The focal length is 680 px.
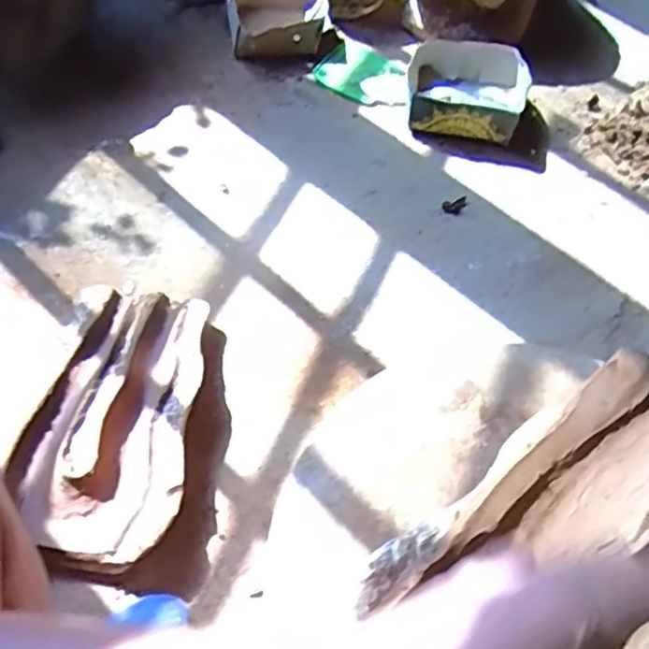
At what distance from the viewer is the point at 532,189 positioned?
3.689 feet

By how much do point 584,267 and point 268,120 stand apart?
22.79 inches

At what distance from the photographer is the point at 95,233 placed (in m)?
1.040

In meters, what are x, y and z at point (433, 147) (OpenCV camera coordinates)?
(0.186, -0.302, 1.161)

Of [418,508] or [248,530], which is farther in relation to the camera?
[248,530]

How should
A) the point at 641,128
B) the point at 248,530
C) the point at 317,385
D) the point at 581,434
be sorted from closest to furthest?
the point at 581,434 < the point at 248,530 < the point at 317,385 < the point at 641,128

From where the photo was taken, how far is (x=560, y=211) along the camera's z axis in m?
1.103

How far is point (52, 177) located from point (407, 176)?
574mm

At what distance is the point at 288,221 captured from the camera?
1.059m

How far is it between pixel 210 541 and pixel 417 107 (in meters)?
0.761

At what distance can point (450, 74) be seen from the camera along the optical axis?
1224 millimetres

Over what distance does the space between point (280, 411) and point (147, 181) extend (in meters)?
0.483

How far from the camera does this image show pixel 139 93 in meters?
1.193

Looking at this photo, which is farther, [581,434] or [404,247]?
[404,247]

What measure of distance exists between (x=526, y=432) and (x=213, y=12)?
44.66 inches

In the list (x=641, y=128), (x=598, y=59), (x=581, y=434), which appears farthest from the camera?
(x=598, y=59)

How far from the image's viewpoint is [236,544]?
0.788 m

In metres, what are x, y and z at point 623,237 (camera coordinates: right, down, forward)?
(0.471, -0.136, 1.074)

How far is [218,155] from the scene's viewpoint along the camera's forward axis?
3.730 feet

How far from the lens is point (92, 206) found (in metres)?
1.068

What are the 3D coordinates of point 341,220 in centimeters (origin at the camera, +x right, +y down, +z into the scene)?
(2.7, -16.3, 106.4)

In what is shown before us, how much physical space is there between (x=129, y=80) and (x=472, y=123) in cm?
62.9

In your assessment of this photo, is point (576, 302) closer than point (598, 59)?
Yes
